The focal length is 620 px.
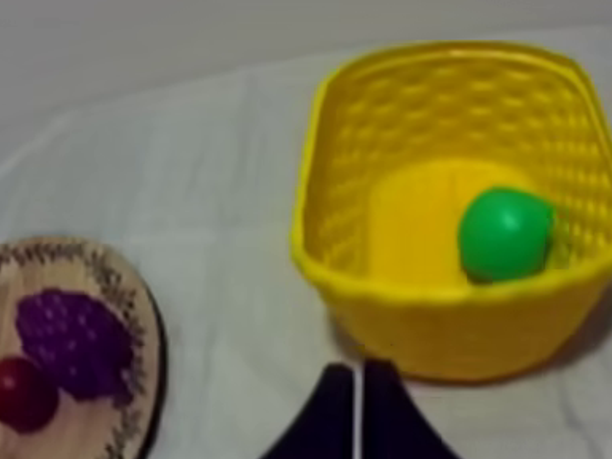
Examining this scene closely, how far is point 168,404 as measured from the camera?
1.257 ft

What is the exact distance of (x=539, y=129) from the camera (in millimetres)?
418

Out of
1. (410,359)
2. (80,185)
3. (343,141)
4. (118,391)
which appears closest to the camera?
(410,359)

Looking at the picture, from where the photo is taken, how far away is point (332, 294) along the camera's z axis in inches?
11.68

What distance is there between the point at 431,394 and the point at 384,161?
0.185m

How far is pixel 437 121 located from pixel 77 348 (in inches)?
11.72

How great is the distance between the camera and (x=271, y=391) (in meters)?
0.376

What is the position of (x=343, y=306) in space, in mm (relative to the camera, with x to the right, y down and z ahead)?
(19, 38, 307)

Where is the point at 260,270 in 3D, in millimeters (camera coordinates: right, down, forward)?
(-32, 29, 443)

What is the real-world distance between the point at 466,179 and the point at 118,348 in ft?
0.914

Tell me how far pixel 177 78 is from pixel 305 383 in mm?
394

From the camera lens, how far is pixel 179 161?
54.6 cm

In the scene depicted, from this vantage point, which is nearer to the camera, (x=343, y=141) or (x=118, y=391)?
(x=118, y=391)

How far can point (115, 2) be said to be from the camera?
1.917 ft

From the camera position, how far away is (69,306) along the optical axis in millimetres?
384

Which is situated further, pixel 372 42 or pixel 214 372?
pixel 372 42

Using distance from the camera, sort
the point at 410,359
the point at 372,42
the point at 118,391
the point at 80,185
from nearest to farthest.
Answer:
the point at 410,359 < the point at 118,391 < the point at 80,185 < the point at 372,42

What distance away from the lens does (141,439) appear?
1.160ft

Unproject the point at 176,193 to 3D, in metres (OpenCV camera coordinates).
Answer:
(-0.110, -0.030, 0.517)

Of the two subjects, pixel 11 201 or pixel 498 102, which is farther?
pixel 11 201

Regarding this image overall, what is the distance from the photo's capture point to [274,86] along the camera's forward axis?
23.44 inches

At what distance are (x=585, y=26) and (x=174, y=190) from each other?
44.7 cm

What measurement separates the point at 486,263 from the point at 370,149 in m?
0.129
